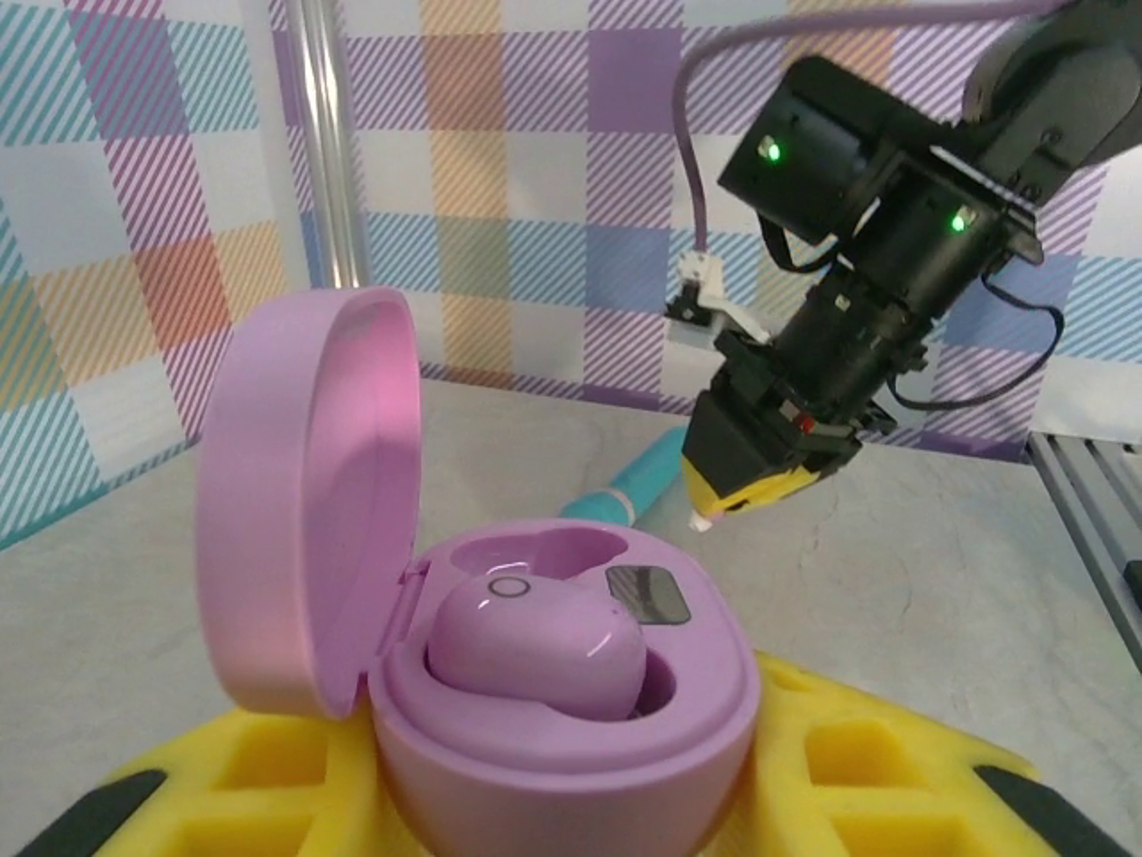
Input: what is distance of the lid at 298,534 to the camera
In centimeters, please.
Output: That's 5 cm.
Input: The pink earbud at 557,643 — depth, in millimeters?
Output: 63 mm from the camera.
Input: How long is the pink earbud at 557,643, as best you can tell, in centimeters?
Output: Around 2 cm, longest side.
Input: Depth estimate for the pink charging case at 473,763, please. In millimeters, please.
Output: Maybe 56 mm.
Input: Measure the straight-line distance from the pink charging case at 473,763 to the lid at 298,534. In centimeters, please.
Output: They're about 2 cm apart.
